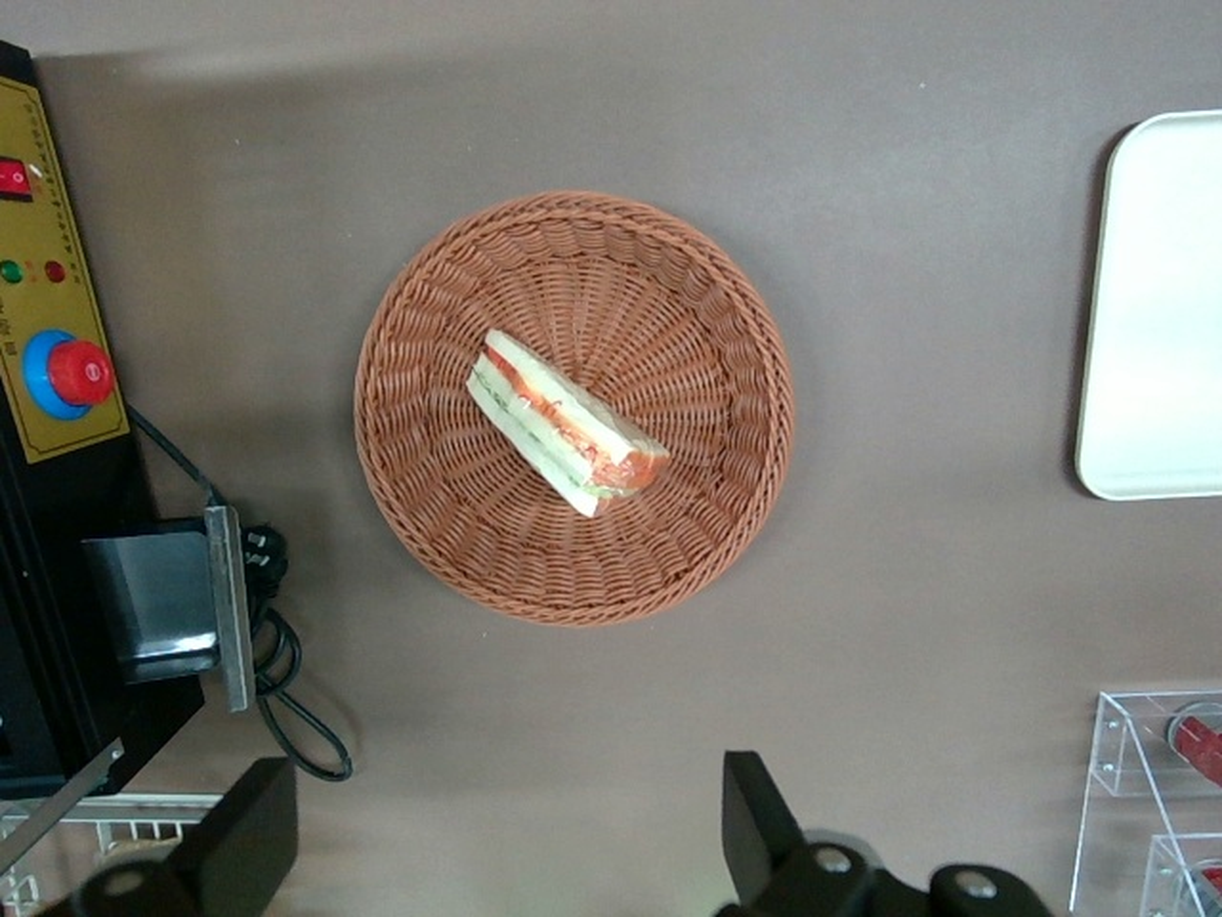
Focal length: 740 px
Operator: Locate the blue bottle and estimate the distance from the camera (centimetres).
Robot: There isn't a blue bottle in this view.
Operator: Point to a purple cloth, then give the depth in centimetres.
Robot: I can't spot any purple cloth.
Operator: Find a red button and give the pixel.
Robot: [58, 365]
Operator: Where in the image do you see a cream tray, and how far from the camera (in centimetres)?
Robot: [1156, 308], 51.8cm
